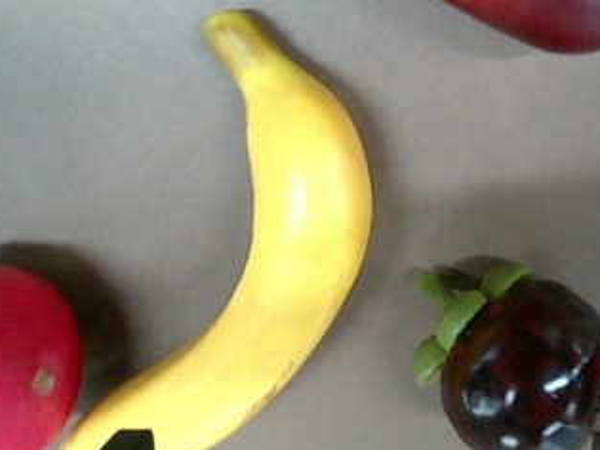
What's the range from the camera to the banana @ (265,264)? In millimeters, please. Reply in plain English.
The banana @ (265,264) has a depth from the camera of 245 millimeters.
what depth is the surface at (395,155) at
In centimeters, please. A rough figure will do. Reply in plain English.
Looking through the camera, the surface at (395,155) is about 26 centimeters away.
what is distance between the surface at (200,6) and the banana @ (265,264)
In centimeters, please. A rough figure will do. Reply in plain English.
The straight-line distance between the surface at (200,6) and the banana @ (265,264) is 9 centimeters.
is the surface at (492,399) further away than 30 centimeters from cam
No
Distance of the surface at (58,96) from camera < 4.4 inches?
No
